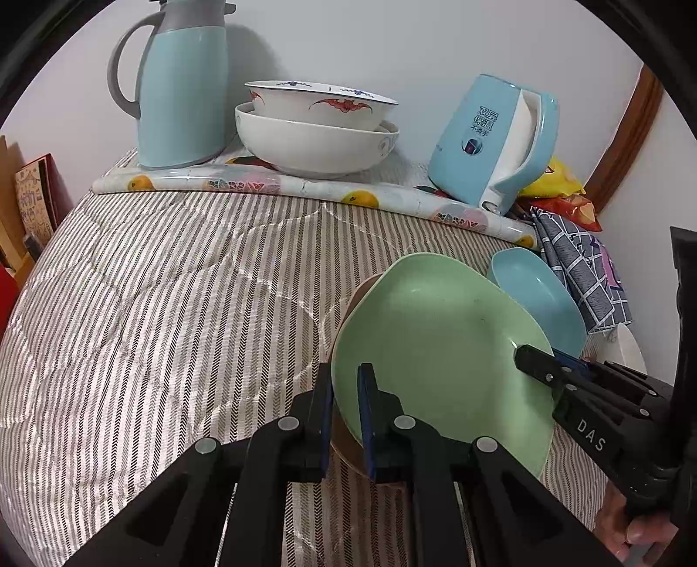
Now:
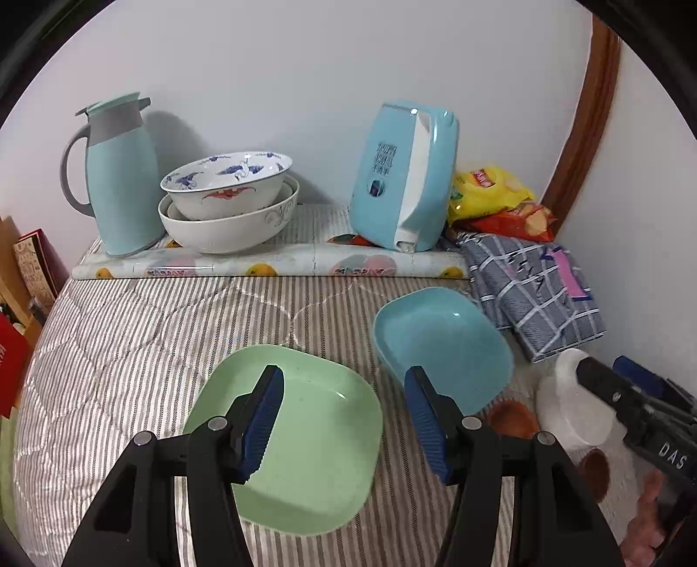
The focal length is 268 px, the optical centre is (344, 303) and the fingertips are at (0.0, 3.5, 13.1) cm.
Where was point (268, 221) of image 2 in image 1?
[380, 147]
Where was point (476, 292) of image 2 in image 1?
[546, 262]
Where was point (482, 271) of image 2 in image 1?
[554, 243]
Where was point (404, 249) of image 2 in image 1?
[491, 209]
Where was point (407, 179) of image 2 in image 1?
[504, 146]
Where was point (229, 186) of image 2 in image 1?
[352, 97]
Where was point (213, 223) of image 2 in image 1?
[326, 131]
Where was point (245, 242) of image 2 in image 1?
[347, 165]
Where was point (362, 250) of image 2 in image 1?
[453, 201]
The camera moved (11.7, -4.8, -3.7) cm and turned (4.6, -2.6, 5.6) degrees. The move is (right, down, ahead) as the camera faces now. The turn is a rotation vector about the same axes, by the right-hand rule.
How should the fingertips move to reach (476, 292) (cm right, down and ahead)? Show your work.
Match in image 1: (546, 262)
Lens distortion: too large to triangulate
Depth ≈ 32.2 cm
Right of the camera ≈ 17.4 cm
Down from the camera ≈ -1.4 cm
Offset = (right, down, depth) − fingertips = (17.4, -1.4, 32.2) − (0.0, 3.5, 13.1) = (17.4, -4.9, 19.1) cm
Would the fingertips close on that exact spot? no
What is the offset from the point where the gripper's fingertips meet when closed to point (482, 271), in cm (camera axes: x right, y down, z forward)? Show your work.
Match in image 1: (554, 243)
Lens distortion: too large to triangulate
Depth ≈ 30.4 cm
Right of the camera ≈ 17.4 cm
Down from the camera ≈ -4.1 cm
Offset = (right, down, depth) − fingertips = (17.4, -4.1, 30.4) − (0.0, 3.5, 13.1) = (17.4, -7.6, 17.3) cm
Would the fingertips close on that exact spot? no
